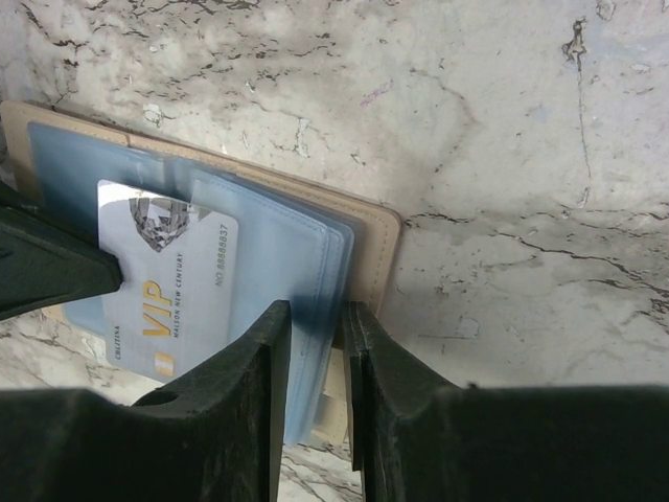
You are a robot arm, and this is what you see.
point column 204, row 259 vs point column 431, row 58 depth delta (centimetres) = 4.1
point column 235, row 224 vs point column 469, row 211 depth delta (centimetres) = 2.1
point column 201, row 319 distance from viewpoint (centimetres) = 16.9
